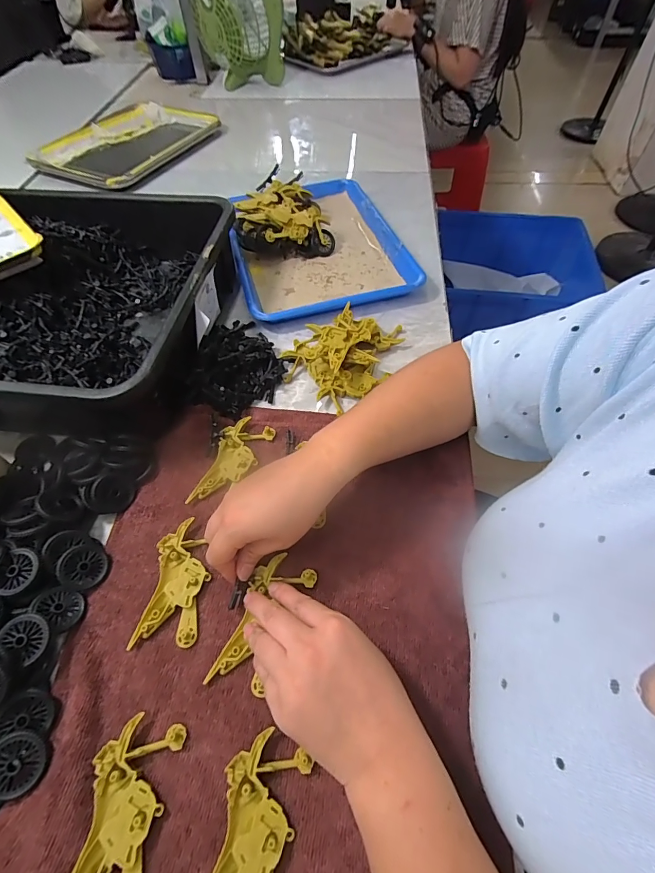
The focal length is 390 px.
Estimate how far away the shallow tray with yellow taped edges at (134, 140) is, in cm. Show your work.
Opposite edges: (27, 160), (220, 120)
Real size ≈ 43.0 cm
Size in the image = sqrt((220 - 27)^2 + (160 - 120)^2) = 197 px
Distance = focal length * real size / size in the image = 390 * 43.0 / 197 = 85.1 cm
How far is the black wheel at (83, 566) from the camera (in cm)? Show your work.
Opposite edges: (55, 566), (110, 566)
Real size ≈ 4.8 cm
Size in the image = 110 - 55 = 55 px
Distance = focal length * real size / size in the image = 390 * 4.8 / 55 = 34.0 cm
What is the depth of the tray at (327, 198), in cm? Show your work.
Opposite edges: (246, 306), (421, 268)
Real size ≈ 28.2 cm
Size in the image = sqrt((421 - 246)^2 + (306 - 268)^2) = 179 px
Distance = focal length * real size / size in the image = 390 * 28.2 / 179 = 61.4 cm
